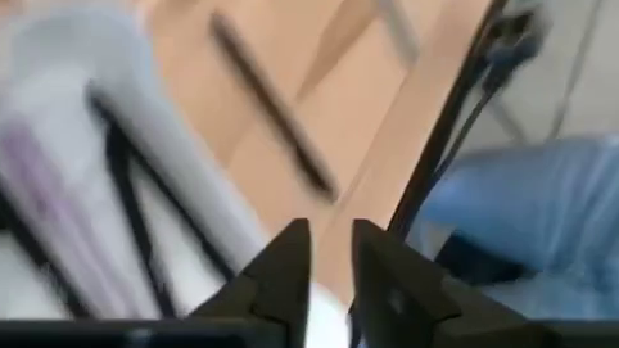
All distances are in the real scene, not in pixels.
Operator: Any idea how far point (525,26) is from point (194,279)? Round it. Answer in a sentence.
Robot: The Euclidean distance from point (525,26) to point (194,279) measures 14 inches.
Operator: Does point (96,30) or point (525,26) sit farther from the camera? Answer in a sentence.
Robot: Out of point (96,30) and point (525,26), the one further from the camera is point (525,26).
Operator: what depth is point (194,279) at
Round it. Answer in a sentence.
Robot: The distance from the camera to point (194,279) is 10 inches.
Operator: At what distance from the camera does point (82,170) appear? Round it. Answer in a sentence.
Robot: The distance between the lens and point (82,170) is 8 inches.
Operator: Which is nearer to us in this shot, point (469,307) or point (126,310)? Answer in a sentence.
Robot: Of point (469,307) and point (126,310), the shallower in depth is point (469,307).
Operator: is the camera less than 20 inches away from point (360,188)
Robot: yes
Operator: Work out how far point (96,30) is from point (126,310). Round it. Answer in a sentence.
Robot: The actual distance between point (96,30) and point (126,310) is close to 6 inches.
